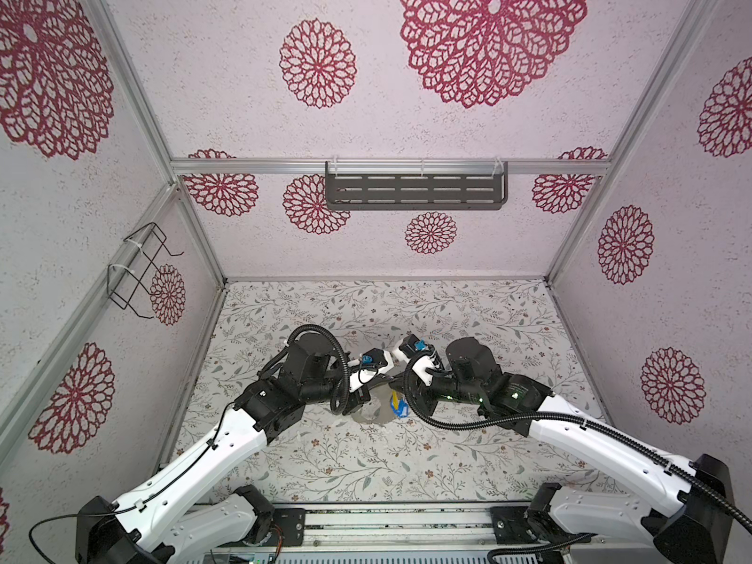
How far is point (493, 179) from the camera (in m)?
0.956
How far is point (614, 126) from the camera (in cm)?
88.8
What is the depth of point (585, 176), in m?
0.993
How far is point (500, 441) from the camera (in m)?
0.879
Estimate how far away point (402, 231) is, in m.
1.145
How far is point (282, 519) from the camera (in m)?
0.764
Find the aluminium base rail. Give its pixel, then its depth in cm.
(408, 528), 76.9 cm
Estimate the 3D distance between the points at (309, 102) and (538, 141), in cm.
59.4
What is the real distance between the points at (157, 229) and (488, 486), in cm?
100.2
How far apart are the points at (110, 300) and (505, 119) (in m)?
0.988
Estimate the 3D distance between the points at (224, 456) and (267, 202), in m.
0.791
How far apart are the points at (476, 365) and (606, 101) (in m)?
0.779
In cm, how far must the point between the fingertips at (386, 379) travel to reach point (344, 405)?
10.6
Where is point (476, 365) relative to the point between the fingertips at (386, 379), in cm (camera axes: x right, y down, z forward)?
13.3, -5.0, -15.7
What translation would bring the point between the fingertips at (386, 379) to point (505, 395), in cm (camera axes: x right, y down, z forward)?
17.6, -0.6, -16.2
